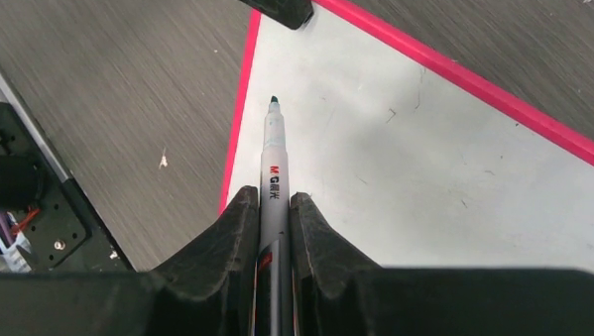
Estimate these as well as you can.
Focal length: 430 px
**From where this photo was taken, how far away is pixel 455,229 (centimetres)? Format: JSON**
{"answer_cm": 21.6}

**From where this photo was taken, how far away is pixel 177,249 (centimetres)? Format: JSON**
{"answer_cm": 44.7}

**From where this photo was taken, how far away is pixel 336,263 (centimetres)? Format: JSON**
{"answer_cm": 8.6}

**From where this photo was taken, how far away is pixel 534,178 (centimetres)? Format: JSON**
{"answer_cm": 17.9}

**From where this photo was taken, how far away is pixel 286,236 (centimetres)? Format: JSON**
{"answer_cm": 12.6}

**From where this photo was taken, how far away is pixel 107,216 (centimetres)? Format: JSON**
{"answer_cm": 46.6}

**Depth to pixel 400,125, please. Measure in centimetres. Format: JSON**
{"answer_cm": 19.5}

